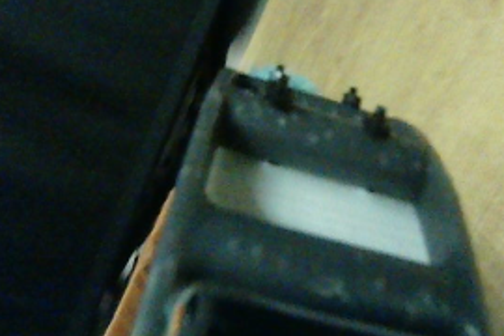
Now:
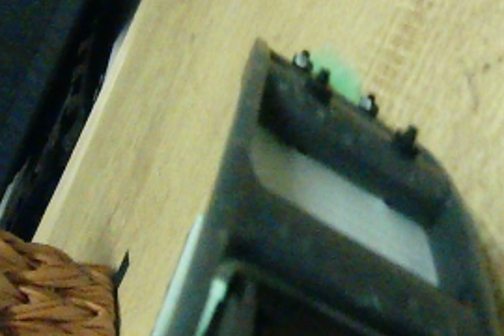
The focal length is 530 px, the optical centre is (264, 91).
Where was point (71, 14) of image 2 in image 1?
[196, 22]
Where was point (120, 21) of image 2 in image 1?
[236, 28]
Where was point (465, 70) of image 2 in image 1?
out of view
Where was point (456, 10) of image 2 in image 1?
out of view
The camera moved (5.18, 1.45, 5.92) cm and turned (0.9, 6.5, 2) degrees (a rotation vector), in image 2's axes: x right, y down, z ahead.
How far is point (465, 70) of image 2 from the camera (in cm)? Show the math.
Same point in image 1: out of view, so can't triangulate
Depth: about 10.8 cm
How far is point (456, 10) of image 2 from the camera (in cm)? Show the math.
Same point in image 1: out of view, so can't triangulate
Depth: about 11.8 cm
